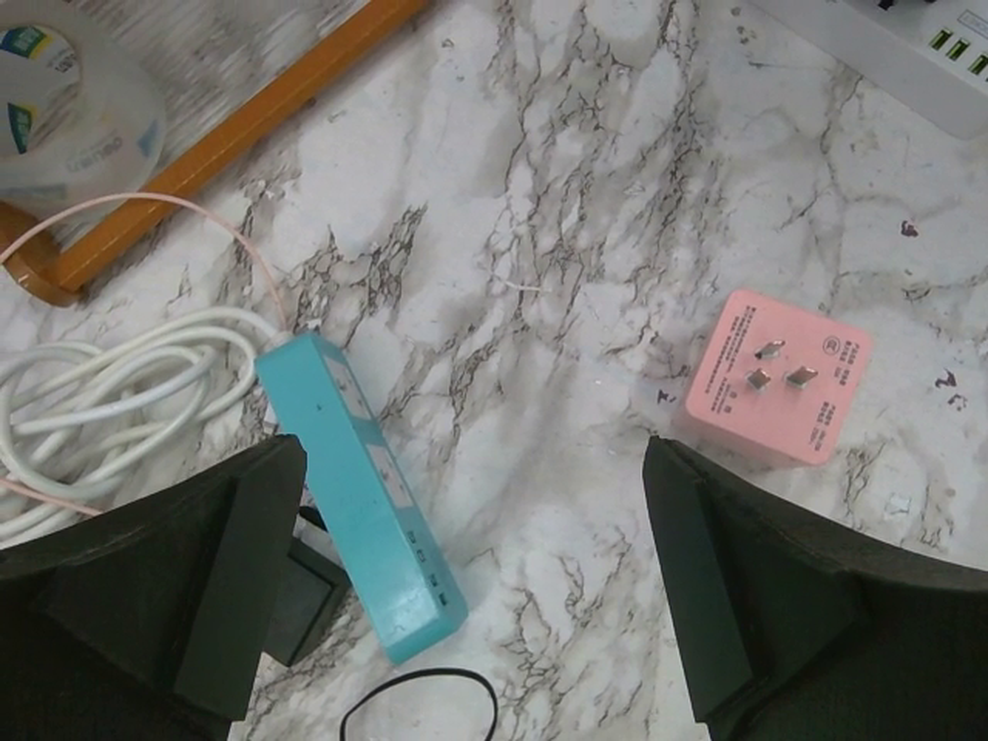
**Question:** Which side would I find the pink plug on relative to my fingers, left or right?
**Answer:** Right, that's it.

**Question:** 130 millimetres forward along the gripper axis — would that still leave it short of the pink plug? Reply YES or NO.
**Answer:** NO

**Question:** Where does the white power strip sit, left or right, with respect to the gripper?
**Answer:** Right.

**Question:** Question for the scene: gripper goes 400 millimetres ahead in its facing direction — is the white power strip still beyond it? Reply YES or NO.
**Answer:** NO

